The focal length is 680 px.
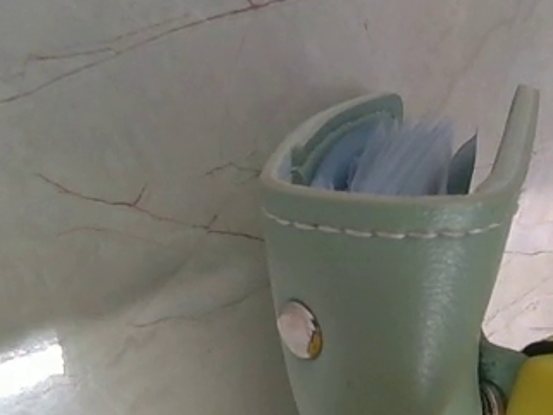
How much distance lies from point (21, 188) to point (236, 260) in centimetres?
4.1

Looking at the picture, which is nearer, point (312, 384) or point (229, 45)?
point (312, 384)

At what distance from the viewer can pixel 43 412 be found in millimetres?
117

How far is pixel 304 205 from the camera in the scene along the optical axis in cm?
7.2

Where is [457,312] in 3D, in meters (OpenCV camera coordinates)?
(0.020, 0.012, 0.073)

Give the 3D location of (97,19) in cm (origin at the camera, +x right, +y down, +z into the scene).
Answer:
(-2.6, -2.8, 10.8)

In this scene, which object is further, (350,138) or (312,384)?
(350,138)

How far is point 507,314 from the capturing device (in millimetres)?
183

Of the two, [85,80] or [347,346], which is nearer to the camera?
[347,346]

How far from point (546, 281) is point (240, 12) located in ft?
0.41

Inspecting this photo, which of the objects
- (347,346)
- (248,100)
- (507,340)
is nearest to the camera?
(347,346)

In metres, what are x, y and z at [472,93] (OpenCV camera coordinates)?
(0.045, -0.026, 0.154)

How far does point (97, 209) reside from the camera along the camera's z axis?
114mm

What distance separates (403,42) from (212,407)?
0.08 metres

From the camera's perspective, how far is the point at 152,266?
12.2 cm

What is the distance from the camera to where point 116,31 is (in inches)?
4.31

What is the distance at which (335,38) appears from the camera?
0.13m

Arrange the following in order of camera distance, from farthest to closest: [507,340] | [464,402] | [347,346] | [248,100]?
[507,340], [248,100], [464,402], [347,346]

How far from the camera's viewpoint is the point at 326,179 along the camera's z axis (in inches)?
4.29

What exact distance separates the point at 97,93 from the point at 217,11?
0.02 m

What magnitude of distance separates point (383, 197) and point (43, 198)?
0.201ft

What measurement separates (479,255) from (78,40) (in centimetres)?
6.9

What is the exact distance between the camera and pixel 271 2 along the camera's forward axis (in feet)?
0.40
